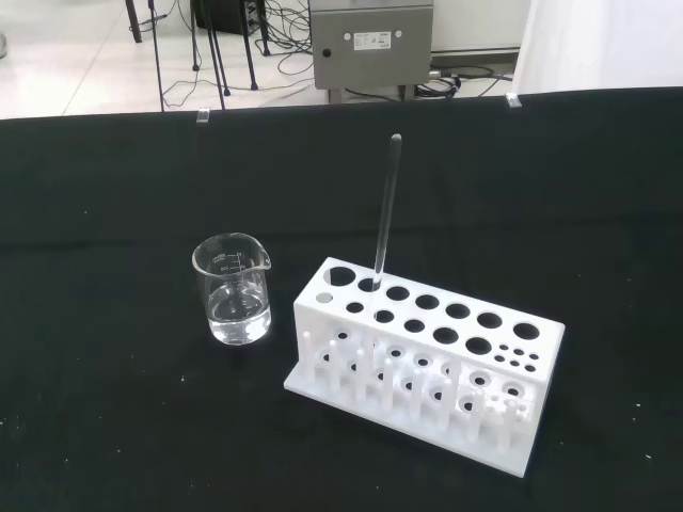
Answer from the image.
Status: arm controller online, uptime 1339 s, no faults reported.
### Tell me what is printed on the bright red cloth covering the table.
The cloth covering the table is black, not red, and no print is visible on it.

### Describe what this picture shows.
A glass beaker holding some clear liquid stands beside a white plastic rack with a clear glass rod upright in it, on a black-covered table with cables and a grey metal box on the floor behind.

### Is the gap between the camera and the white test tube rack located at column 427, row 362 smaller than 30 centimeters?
no

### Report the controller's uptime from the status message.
1339 s

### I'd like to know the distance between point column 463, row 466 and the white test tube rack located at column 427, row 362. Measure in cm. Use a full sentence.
Between point column 463, row 466 and the white test tube rack located at column 427, row 362, the distance is 9.5 centimeters.

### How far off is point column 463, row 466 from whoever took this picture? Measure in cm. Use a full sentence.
The estimated depth of point column 463, row 466 from the camera is 56.0 centimeters.

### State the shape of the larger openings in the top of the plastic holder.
The larger openings are round.

